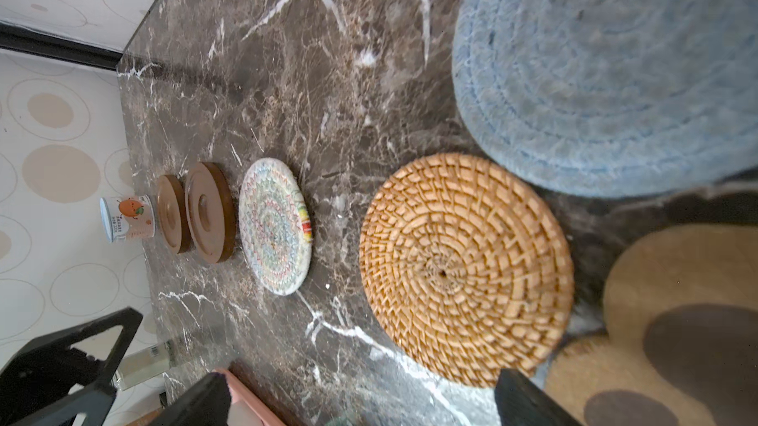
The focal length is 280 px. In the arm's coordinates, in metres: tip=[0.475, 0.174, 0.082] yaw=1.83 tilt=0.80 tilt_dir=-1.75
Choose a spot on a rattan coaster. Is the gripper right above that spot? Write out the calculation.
Rattan coaster: at (467, 267)
Going straight down, the gripper lands at: (443, 319)
Offset right in the image ≈ 0.010 m
Offset up in the image ≈ 0.027 m
Image right, in the arm's axes = (cos(yaw), sin(yaw)) = (cos(1.83), sin(1.83)) = (-0.256, 0.967)
Image up, in the arm's axes = (-sin(yaw), cos(yaw)) = (-0.967, -0.256)
Move = offset right × image right + offset up × image up = 0.010 × (-0.256, 0.967) + 0.027 × (-0.967, -0.256) = (-0.029, 0.003) m
Target = tip + move = (0.475, 0.174) + (-0.029, 0.003) = (0.446, 0.177) m
Length of the move = √((-0.029)² + 0.003²) = 0.029 m
Lined up (within 0.02 m)? 0.029 ≥ 0.02, so no
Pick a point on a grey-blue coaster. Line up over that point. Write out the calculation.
Grey-blue coaster: at (608, 76)
Going straight down, the gripper lands at: (443, 319)
Offset right in the image ≈ 0.052 m
Offset up in the image ≈ 0.096 m
Image right, in the arm's axes = (cos(yaw), sin(yaw)) = (cos(1.83), sin(1.83)) = (-0.256, 0.967)
Image up, in the arm's axes = (-sin(yaw), cos(yaw)) = (-0.967, -0.256)
Move = offset right × image right + offset up × image up = 0.052 × (-0.256, 0.967) + 0.096 × (-0.967, -0.256) = (-0.106, 0.026) m
Target = tip + move = (0.475, 0.174) + (-0.106, 0.026) = (0.369, 0.200) m
Length of the move = √((-0.106)² + 0.026²) = 0.109 m
Lined up already (within 0.02 m)? 0.109 ≥ 0.02, so no
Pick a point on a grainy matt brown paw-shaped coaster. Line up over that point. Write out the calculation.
Grainy matt brown paw-shaped coaster: at (209, 200)
Going straight down, the gripper lands at: (443, 319)
Offset right in the image ≈ -0.276 m
Offset up in the image ≈ 0.043 m
Image right, in the arm's axes = (cos(yaw), sin(yaw)) = (cos(1.83), sin(1.83)) = (-0.256, 0.967)
Image up, in the arm's axes = (-sin(yaw), cos(yaw)) = (-0.967, -0.256)
Move = offset right × image right + offset up × image up = -0.276 × (-0.256, 0.967) + 0.043 × (-0.967, -0.256) = (0.029, -0.278) m
Target = tip + move = (0.475, 0.174) + (0.029, -0.278) = (0.504, -0.104) m
Length of the move = √(0.029² + (-0.278)²) = 0.280 m
Lined up already (within 0.02 m)? 0.280 ≥ 0.02, so no
